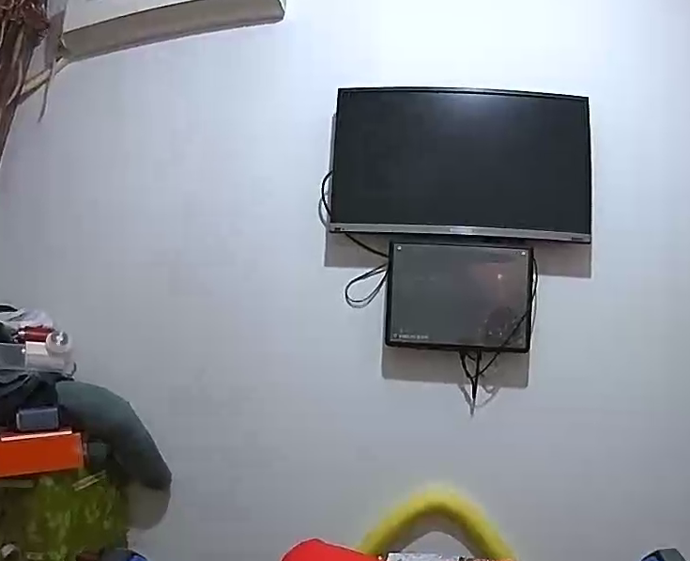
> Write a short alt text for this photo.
A dark screen hangs on a pale wall above a smaller black-framed panel with loose cables, with colorful clutter below.
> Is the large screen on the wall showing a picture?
No, the large screen is dark.
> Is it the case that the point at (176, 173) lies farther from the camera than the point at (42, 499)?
yes
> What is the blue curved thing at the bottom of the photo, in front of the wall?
The curved thing there is yellow, not blue.
